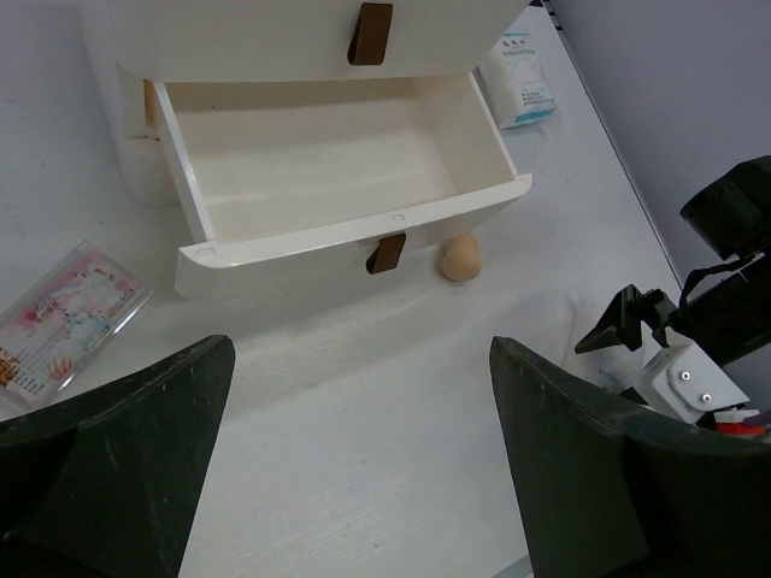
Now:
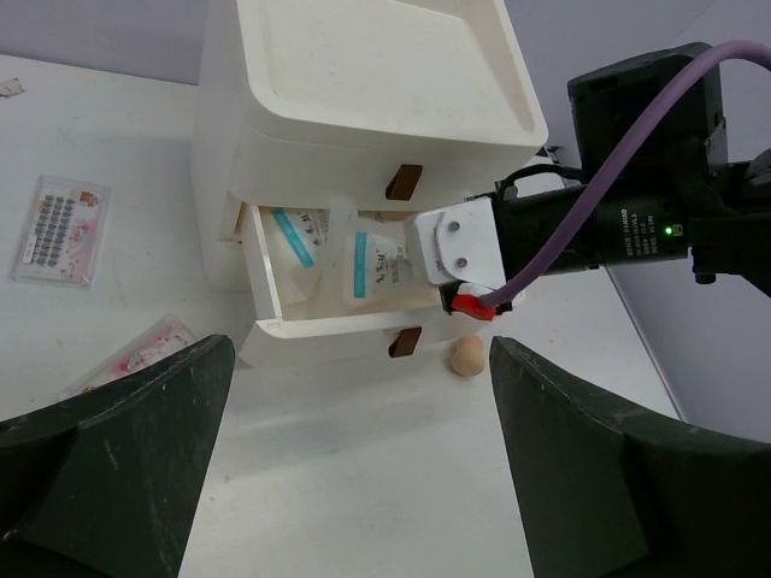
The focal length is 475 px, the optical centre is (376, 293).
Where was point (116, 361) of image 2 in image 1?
[21, 309]
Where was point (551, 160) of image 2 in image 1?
[545, 12]
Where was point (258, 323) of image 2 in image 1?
[183, 250]
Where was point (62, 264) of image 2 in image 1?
out of view
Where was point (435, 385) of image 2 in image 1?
[425, 296]
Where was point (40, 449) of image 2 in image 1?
on the gripper
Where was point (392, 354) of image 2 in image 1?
[370, 270]
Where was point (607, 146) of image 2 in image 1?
moved
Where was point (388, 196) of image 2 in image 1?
[352, 60]
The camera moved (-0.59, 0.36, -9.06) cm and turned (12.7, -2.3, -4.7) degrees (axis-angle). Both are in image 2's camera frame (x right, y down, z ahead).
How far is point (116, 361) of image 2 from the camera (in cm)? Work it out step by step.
In image 1: (21, 309)
Lens distortion: small
With the camera's turn undone = (21, 309) rotated by (-12.7, 2.3, 4.7) degrees = (37, 386)
Parallax in x = 37 - 116 = -79 px
Pixels from centre = 37 - 376 = -339 px
Depth = (focal length * move right - pixels from centre * move ahead) / parallax = (475 * (-0.59) - (-339) * (-9.06)) / (-79) = (-280.25 - 3071.34) / (-79) = -3351.59 / (-79) = 42.4 cm
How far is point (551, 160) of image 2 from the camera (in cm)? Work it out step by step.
In image 1: (545, 12)
Lens distortion: small
With the camera's turn undone = (545, 12) rotated by (-12.7, 2.3, 4.7) degrees = (567, 150)
Parallax in x = 567 - 551 = 16 px
Pixels from centre = 567 - 376 = 191 px
Depth = (focal length * move right - pixels from centre * move ahead) / parallax = (475 * (-0.59) - 191 * (-9.06)) / 16 = (-280.25 - (-1730.46)) / 16 = 1450.21 / 16 = 90.6 cm
